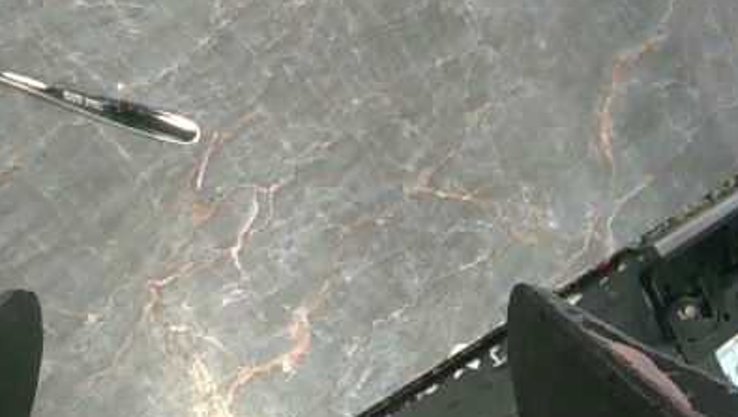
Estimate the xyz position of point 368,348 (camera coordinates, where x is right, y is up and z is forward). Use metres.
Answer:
(-0.002, -0.078, 0.451)

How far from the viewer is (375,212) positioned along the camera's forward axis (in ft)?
1.541

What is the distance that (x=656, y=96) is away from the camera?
23.82 inches

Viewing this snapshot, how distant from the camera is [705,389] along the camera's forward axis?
0.100 m

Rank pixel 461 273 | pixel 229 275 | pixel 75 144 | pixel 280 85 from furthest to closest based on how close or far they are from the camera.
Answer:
1. pixel 461 273
2. pixel 280 85
3. pixel 229 275
4. pixel 75 144

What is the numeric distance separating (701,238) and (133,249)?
15.53 inches

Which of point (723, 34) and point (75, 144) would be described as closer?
point (75, 144)

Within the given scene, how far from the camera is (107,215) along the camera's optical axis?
15.45 inches

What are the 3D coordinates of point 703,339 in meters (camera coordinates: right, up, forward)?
(0.222, -0.088, 0.569)

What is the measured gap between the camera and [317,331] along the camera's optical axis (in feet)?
1.435

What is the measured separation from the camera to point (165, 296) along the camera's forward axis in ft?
1.311

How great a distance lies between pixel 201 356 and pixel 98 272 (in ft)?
0.220

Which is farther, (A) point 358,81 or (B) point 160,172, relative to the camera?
(A) point 358,81

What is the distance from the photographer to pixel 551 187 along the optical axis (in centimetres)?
53.9

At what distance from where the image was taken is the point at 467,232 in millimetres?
499

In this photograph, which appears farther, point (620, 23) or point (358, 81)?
point (620, 23)

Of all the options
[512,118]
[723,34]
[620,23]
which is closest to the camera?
[512,118]

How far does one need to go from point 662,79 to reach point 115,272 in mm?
422

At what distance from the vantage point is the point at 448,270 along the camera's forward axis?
1.597 feet

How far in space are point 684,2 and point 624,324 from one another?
26.1cm

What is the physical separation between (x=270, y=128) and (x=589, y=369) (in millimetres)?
350

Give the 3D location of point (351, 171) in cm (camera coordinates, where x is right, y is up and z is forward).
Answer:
(-1.1, 2.1, 46.7)

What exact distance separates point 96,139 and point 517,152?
10.51 inches
